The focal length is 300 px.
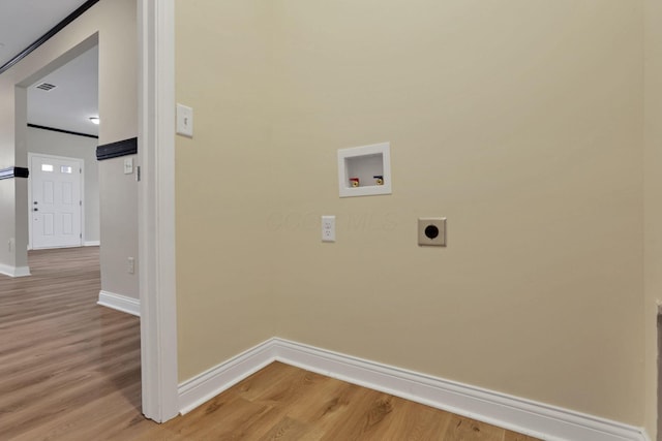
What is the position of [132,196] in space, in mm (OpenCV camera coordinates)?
(-1530, -184, 2350)

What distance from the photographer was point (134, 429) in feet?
3.53

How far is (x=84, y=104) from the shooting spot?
203 inches

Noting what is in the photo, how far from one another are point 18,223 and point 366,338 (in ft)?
15.0

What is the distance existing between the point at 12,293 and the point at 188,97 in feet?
10.8

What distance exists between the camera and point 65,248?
671cm

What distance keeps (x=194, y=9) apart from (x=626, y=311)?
1.88 metres

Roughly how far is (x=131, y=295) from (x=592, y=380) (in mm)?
2826

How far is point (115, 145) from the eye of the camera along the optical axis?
243cm

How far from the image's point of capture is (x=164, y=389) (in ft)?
3.66

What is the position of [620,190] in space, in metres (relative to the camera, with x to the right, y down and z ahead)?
(0.89, -0.09, 0.94)

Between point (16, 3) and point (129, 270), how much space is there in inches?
102

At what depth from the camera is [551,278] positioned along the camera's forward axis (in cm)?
103

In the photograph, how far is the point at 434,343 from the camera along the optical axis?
1.22 meters

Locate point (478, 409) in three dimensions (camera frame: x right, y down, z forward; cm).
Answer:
(55, 70, 113)

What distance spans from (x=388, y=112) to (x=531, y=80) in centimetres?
51

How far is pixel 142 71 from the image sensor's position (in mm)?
1106

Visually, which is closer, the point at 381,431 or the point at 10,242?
the point at 381,431

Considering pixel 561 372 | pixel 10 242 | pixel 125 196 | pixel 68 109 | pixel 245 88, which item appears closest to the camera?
pixel 561 372

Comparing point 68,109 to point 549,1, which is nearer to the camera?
point 549,1

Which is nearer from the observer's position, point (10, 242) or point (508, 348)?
point (508, 348)

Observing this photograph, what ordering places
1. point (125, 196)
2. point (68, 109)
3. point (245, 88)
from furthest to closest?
point (68, 109), point (125, 196), point (245, 88)

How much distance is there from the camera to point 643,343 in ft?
3.00
